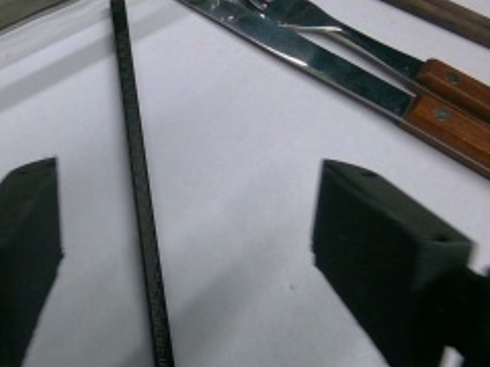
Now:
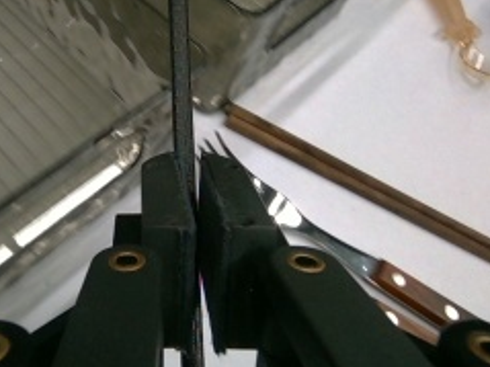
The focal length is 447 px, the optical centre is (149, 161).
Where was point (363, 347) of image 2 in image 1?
on the gripper
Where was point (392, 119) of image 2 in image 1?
out of view
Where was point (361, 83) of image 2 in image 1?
out of view
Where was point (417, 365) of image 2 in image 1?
on the gripper
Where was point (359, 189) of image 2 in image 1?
out of view
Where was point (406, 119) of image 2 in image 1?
out of view
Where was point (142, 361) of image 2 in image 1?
on the gripper
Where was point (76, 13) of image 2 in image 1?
out of view
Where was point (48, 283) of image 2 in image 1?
[9, 53]
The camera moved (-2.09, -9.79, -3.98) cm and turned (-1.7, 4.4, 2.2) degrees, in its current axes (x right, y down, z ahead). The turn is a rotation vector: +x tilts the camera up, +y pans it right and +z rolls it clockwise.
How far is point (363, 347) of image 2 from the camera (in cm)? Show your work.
Match in image 1: it moves with the camera, so can't triangulate
Depth by eye ≈ 5.4 cm
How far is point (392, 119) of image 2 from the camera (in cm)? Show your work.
Match in image 1: out of view, so can't triangulate
Depth by eye ≈ 27.5 cm
